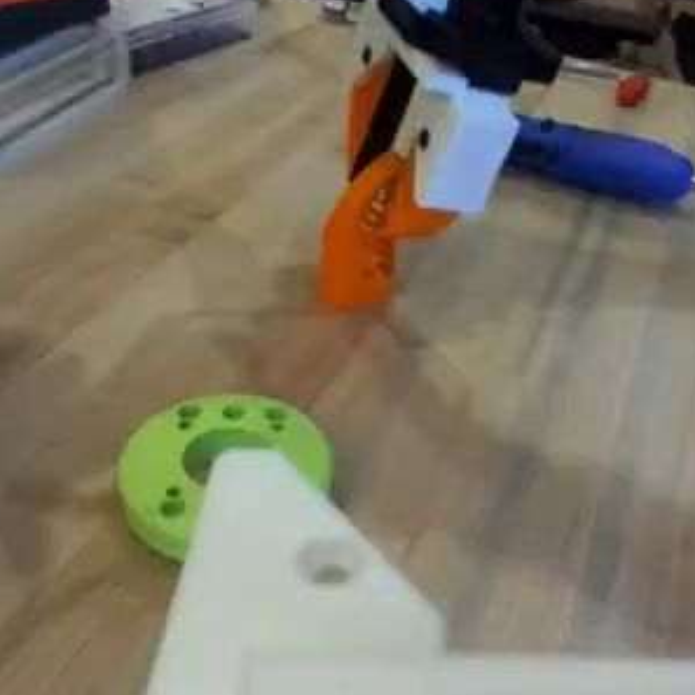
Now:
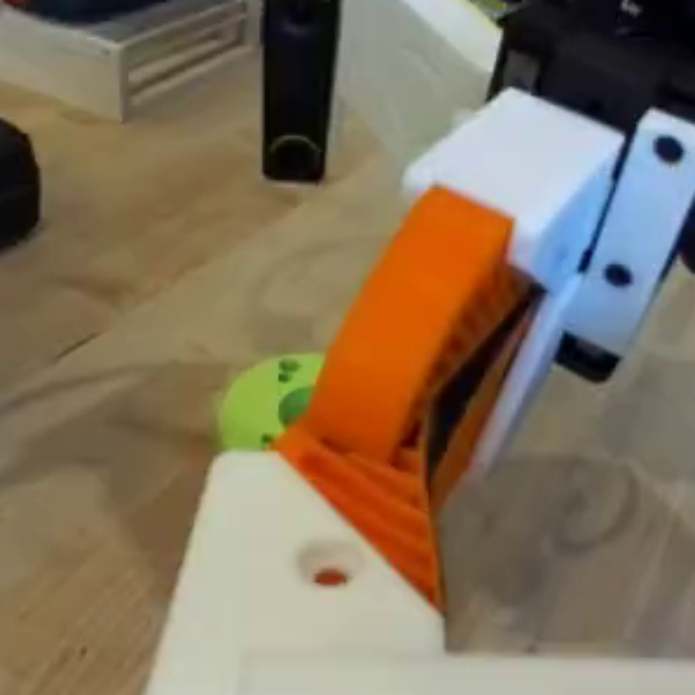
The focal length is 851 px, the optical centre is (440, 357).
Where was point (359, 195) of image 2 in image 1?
[245, 227]
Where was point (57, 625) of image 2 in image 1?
out of view
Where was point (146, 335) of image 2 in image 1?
[37, 399]
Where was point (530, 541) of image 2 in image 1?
[454, 556]
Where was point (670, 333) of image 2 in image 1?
[575, 323]
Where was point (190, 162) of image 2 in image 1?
[69, 211]
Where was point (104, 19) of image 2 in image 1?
out of view
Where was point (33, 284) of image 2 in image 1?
out of view
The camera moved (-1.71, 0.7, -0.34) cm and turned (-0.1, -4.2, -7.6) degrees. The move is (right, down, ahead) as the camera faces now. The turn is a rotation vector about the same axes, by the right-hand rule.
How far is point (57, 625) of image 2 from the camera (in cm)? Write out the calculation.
Same point in image 1: out of view, so can't triangulate
Depth: about 29.4 cm
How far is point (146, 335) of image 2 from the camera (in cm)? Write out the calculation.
Same point in image 1: (37, 399)
Lens distortion: small
Corrected for the turn = (37, 399) rotated by (0.1, 4.2, 7.6) degrees = (109, 348)
Shift in x = 109 - 146 = -37 px
Pixels from centre = 109 - 440 = -331 px
Depth = (focal length * move right - pixels from centre * move ahead) / shift = (851 * (-1.71) - (-331) * (-0.34)) / (-37) = (-1455.21 - 112.54) / (-37) = -1567.75 / (-37) = 42.4 cm
